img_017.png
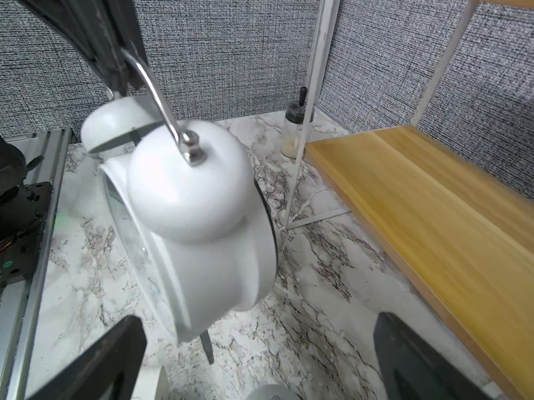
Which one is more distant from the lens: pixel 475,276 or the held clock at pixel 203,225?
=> pixel 475,276
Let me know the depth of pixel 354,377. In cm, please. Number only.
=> 29.9
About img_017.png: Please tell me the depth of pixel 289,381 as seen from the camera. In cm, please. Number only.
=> 29.0
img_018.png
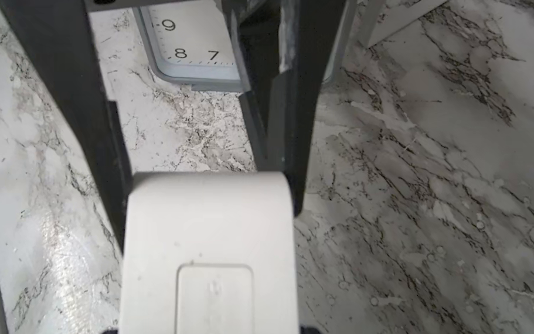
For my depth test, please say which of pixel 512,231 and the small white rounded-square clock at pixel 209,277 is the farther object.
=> pixel 512,231
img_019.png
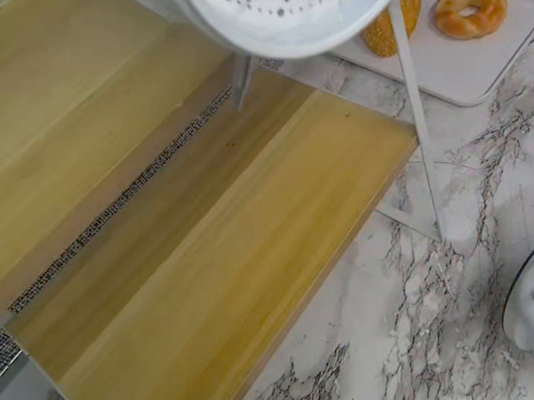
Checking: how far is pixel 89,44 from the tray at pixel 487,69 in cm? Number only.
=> 48.9
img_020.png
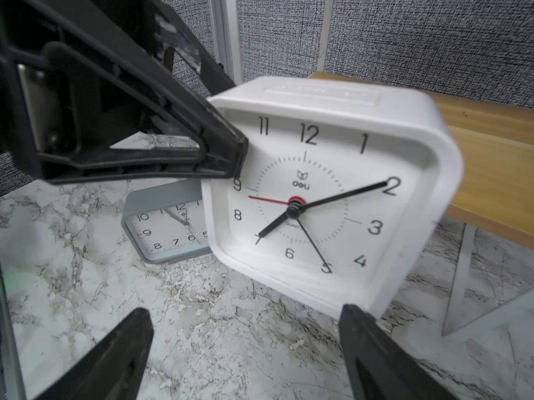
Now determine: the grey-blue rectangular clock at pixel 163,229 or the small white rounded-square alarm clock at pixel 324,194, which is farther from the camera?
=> grey-blue rectangular clock
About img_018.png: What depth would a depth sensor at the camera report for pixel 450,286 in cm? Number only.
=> 28.3
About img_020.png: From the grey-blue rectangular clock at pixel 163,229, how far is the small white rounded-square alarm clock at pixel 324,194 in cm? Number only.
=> 27.4
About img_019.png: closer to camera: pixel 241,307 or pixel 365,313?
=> pixel 241,307
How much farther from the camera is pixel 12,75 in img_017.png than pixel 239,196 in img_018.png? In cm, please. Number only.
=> 40.7
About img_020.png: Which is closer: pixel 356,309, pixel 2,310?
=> pixel 356,309
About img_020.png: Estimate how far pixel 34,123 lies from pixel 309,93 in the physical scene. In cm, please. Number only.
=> 9.8
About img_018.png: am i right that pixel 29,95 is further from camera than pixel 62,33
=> yes
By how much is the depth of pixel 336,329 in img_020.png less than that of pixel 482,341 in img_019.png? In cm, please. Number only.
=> 15.8
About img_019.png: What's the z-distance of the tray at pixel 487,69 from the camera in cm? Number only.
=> 59.2
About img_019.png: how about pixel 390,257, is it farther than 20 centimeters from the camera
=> yes
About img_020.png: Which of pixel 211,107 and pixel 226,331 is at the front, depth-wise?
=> pixel 211,107
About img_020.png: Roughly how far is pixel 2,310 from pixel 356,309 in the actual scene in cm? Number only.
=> 46.0
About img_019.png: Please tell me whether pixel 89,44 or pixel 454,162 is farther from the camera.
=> pixel 454,162
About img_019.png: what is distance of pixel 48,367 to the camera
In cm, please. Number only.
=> 39.3
